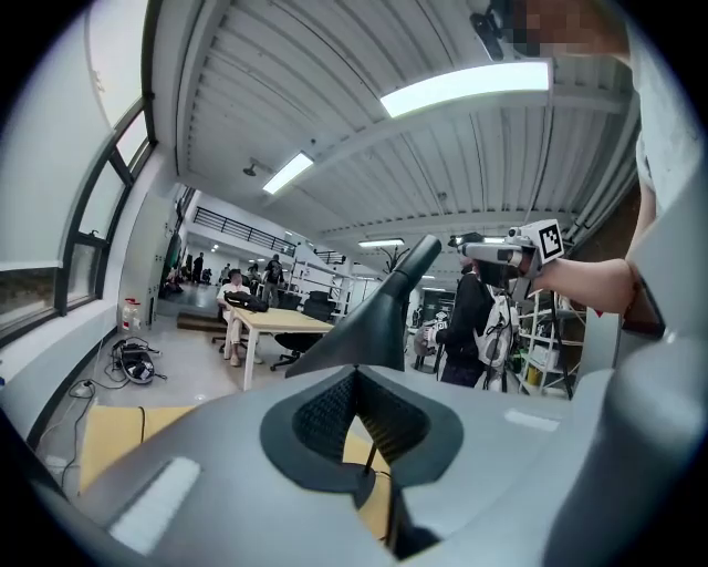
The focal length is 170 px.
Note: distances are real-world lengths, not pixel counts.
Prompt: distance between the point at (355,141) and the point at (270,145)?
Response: 121 centimetres

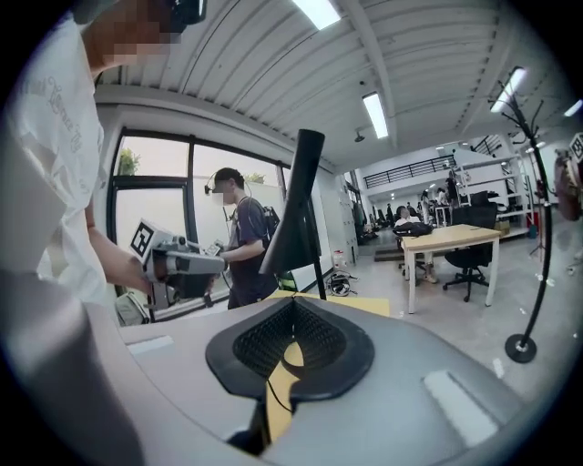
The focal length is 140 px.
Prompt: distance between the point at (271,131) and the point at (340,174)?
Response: 255 centimetres

